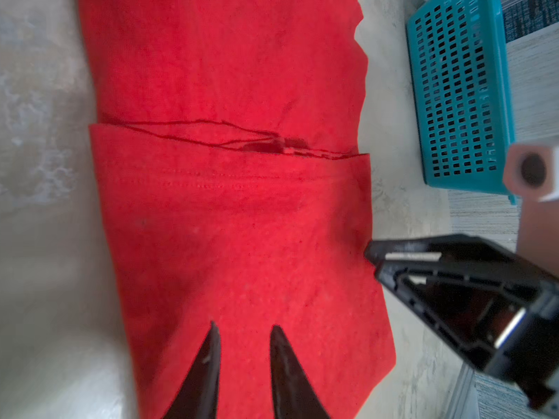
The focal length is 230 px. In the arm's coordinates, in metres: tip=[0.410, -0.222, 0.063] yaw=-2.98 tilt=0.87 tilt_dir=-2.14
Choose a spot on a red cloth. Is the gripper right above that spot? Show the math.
Red cloth: pixel (238, 215)
Spot straight below the gripper: (200, 315)
Gap right in the picture ≈ 0.019 m
Gap up in the picture ≈ 0.049 m
Picture right, in the arm's axes = (cos(yaw), sin(yaw)) = (cos(-2.98), sin(-2.98)) = (-0.987, -0.161)
Picture up, in the arm's axes = (-sin(yaw), cos(yaw)) = (0.161, -0.987)
Move = gap right * picture right + gap up * picture up = 0.019 * (-0.987, -0.161) + 0.049 * (0.161, -0.987) = (-0.011, -0.051) m
Target = tip + move = (0.410, -0.222) + (-0.011, -0.051) = (0.399, -0.273) m
Length of the move = sqrt((-0.011)^2 + (-0.051)^2) = 0.052 m
Lined up (within 0.02 m)? 0.052 >= 0.02, so no
